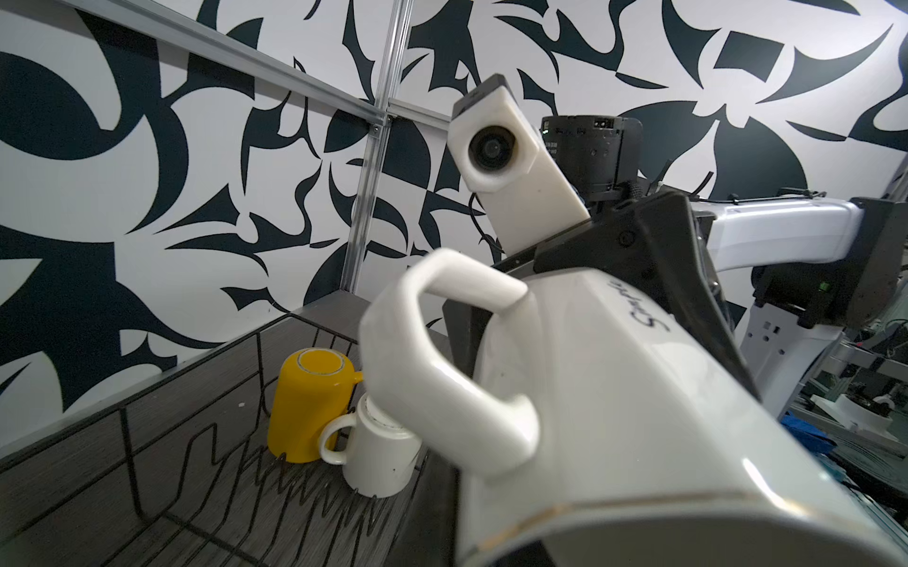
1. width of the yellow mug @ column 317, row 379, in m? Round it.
Roughly 0.07 m.
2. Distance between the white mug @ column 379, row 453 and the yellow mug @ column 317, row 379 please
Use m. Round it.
Roughly 0.10 m.
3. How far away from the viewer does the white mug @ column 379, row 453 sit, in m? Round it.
Roughly 0.33 m.
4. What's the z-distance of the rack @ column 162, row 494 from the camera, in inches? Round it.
Roughly 12 in.
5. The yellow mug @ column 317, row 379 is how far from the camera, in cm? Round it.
Roughly 34 cm.
